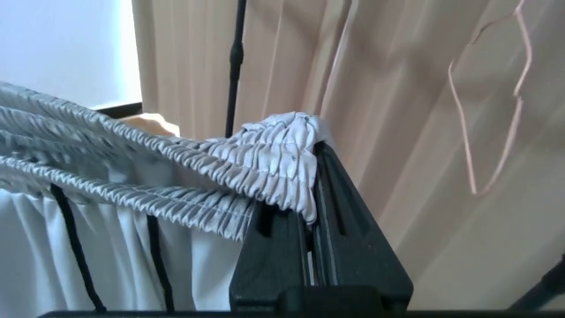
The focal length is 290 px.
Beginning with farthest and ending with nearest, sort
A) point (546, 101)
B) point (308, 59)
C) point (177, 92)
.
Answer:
point (177, 92) → point (308, 59) → point (546, 101)

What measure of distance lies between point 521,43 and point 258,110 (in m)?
0.720

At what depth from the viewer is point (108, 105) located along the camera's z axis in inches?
68.23

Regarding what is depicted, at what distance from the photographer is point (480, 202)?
26.51 inches

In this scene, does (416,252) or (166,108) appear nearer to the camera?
(416,252)

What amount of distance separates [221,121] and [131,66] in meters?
0.865

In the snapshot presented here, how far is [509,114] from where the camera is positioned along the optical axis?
0.572 m

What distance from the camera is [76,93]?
1.604 m

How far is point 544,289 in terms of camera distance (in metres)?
0.367

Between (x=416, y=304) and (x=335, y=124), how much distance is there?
65.3 cm

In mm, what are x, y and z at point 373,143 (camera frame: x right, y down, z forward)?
(256, -42, 783)

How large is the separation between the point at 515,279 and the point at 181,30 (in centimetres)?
129.3

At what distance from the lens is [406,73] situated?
660 millimetres

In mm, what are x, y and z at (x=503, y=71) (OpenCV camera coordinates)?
(436, -171, 553)

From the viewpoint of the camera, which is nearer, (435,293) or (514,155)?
(514,155)

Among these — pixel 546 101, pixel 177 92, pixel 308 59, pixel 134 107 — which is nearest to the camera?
pixel 546 101

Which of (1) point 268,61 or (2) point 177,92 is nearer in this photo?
(1) point 268,61

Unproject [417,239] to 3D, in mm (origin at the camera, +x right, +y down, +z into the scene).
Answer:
(397, 234, 827)

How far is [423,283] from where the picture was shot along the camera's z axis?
34.63 inches

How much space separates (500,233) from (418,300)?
1.251ft

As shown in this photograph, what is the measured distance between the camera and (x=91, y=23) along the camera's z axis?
4.717 ft

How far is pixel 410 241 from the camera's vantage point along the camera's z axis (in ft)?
2.768

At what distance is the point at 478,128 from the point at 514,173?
0.121m
